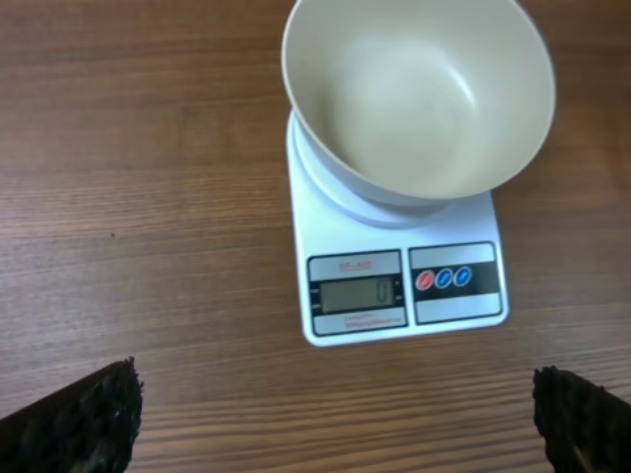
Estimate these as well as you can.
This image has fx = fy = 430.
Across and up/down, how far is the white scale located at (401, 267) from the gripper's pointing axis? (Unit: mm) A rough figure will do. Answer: right 38, down 82
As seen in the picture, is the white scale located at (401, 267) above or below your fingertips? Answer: above
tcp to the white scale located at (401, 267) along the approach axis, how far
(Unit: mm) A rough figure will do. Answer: 195
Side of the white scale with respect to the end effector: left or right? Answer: right
